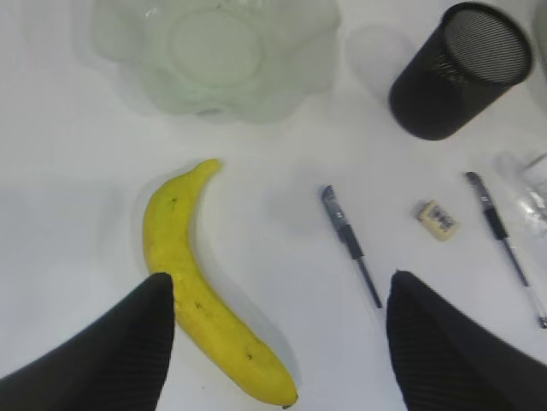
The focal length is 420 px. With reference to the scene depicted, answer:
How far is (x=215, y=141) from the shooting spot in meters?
0.379

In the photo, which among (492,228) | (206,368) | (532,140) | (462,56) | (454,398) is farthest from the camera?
(532,140)

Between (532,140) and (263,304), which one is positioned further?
(532,140)

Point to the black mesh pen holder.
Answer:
(461,69)

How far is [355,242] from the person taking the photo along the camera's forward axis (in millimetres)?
363

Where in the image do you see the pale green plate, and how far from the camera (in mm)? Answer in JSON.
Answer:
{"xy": [213, 56], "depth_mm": 405}

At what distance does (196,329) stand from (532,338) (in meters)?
0.295

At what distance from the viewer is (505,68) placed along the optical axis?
0.347 m

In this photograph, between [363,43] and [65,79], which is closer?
[65,79]

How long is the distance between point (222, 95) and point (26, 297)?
230mm

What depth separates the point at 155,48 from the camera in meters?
0.394

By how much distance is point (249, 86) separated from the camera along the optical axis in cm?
40.2

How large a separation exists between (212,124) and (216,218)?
89mm

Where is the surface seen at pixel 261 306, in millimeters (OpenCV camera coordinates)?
(-9, 93, 339)

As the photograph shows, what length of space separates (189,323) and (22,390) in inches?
9.21

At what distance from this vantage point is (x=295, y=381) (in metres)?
0.327

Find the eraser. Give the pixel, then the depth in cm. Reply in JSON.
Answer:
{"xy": [438, 221], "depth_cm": 38.5}

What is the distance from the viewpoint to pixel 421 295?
0.101 metres

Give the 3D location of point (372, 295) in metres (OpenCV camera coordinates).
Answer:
(0.084, 0.089, 0.359)

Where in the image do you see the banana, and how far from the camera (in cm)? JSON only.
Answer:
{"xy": [209, 308], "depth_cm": 29.6}

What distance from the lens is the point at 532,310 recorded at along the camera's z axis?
1.254 ft
